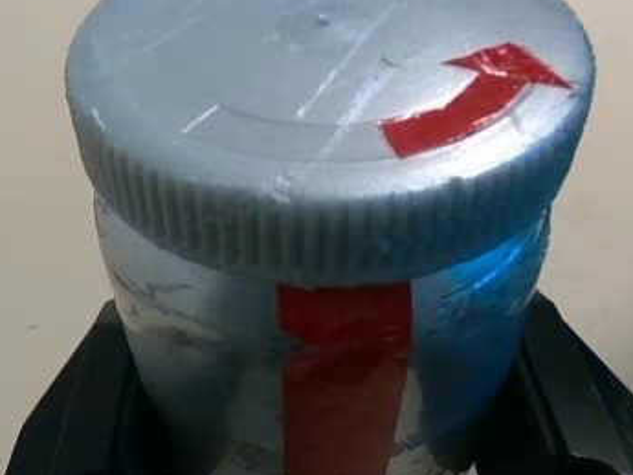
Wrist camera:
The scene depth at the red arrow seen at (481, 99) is six centimetres.
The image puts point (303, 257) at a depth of six centimetres.
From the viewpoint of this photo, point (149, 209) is six centimetres away.
